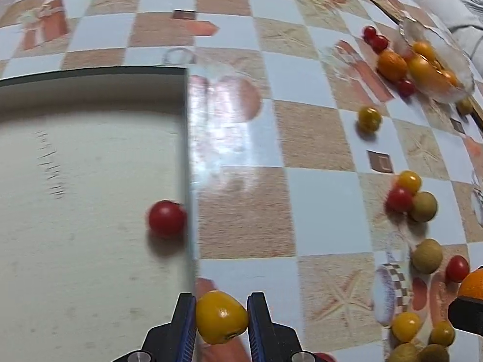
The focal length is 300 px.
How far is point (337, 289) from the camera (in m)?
0.192
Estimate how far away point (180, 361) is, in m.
0.077
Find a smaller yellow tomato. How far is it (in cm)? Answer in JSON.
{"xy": [405, 325], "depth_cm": 17.4}
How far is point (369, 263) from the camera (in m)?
0.202
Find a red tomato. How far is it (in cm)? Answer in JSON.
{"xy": [165, 215], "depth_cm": 17.0}
